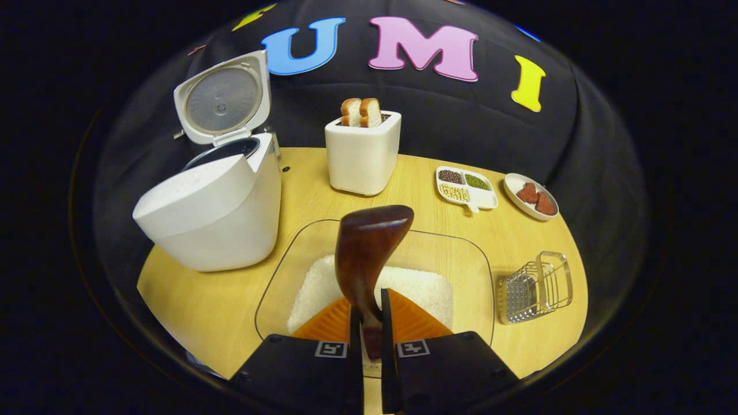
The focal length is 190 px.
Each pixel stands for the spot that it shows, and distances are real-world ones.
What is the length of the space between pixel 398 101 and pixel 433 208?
43.4 centimetres

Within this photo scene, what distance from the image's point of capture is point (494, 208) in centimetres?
37.2

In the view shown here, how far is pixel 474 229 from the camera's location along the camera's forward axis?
12.91 inches

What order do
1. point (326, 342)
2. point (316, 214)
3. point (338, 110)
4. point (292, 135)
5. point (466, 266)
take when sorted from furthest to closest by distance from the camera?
point (292, 135) > point (338, 110) > point (316, 214) > point (466, 266) > point (326, 342)

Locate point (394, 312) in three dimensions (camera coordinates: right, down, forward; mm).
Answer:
(16, 74, 104)

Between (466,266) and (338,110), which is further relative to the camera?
(338,110)

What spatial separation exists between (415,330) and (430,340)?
1.8cm

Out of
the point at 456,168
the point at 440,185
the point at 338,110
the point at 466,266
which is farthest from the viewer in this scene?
the point at 338,110

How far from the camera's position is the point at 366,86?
481 mm

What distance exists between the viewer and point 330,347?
6.1cm

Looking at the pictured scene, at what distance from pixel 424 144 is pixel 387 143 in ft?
1.167

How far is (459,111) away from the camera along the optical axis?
491mm

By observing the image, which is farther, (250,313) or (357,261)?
(250,313)

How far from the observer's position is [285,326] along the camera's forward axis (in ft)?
0.596

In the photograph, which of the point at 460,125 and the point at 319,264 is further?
the point at 460,125

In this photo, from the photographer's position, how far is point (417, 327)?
0.274 feet

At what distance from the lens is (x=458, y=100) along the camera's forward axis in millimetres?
460

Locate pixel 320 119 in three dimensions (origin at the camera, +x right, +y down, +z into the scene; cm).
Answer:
(-18.2, -38.9, 59.1)

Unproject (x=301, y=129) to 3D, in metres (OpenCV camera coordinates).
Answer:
(-0.269, -0.365, 0.627)

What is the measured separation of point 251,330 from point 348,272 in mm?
236

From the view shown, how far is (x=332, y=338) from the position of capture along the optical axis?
2.87 inches

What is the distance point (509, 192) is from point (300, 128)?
75.5 cm

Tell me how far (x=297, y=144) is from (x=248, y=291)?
661 millimetres
